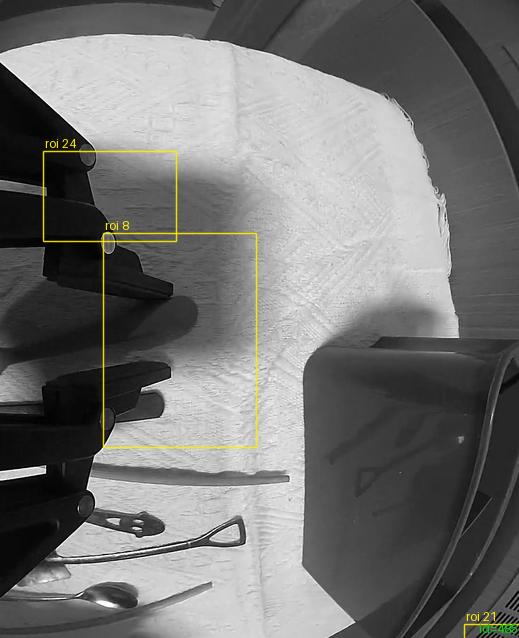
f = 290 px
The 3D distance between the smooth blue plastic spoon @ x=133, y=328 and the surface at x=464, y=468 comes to 13.7 centimetres.
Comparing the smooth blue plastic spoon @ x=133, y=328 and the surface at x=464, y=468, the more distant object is the smooth blue plastic spoon @ x=133, y=328.
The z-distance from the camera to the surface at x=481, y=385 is 6.9 centimetres.
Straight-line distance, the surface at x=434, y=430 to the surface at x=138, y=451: 12.3 centimetres.
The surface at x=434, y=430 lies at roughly 8.1 centimetres from the camera.
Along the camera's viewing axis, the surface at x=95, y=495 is 10.7 centimetres out.
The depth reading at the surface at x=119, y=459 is 11.3 centimetres.
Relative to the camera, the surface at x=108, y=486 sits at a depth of 11.0 centimetres.
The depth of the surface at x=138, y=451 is 11.8 centimetres.
